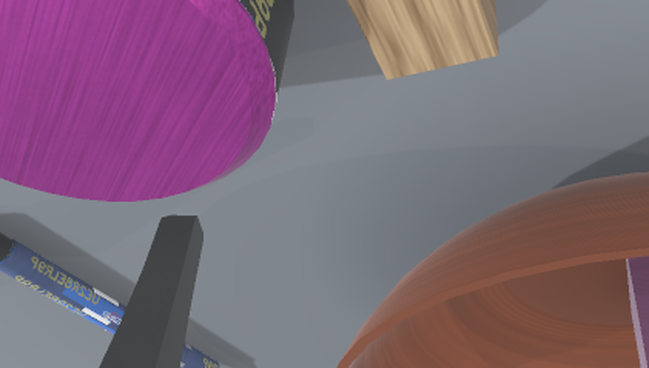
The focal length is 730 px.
[INFO] the spot at pixel (215, 173) z-depth: 16.0 centimetres
[INFO] the bowl at (571, 359) z-depth: 27.4 centimetres
[INFO] the pen at (70, 291) z-depth: 27.5 centimetres
[INFO] the spot at pixel (96, 171) z-depth: 16.4 centimetres
